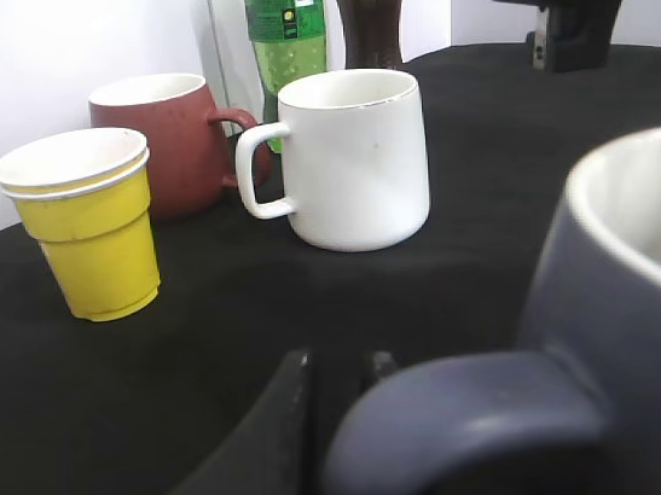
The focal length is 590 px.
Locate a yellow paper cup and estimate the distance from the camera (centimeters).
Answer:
[83,221], 27.5 centimeters

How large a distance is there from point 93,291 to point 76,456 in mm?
93

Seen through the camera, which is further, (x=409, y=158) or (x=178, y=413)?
(x=409, y=158)

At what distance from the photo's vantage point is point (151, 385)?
0.257m

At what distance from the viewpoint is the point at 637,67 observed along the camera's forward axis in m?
0.607

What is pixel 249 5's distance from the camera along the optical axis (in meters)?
0.457

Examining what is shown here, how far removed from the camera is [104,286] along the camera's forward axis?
0.296 m

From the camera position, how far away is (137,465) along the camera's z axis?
0.719 ft

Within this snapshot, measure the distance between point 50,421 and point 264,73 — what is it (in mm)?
322

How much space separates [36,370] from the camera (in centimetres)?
27.4

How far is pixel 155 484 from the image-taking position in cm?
21.1

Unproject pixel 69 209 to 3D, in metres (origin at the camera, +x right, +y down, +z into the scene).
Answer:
(-0.118, -0.017, 0.270)

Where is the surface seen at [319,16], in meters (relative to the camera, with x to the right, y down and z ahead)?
(-0.009, -0.181, 0.463)

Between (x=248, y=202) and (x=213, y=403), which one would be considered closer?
(x=213, y=403)

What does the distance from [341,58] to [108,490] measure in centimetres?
51.0

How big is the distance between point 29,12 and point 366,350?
34.2 cm

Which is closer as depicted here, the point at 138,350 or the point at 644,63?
the point at 138,350

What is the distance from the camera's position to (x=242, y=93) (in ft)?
1.881
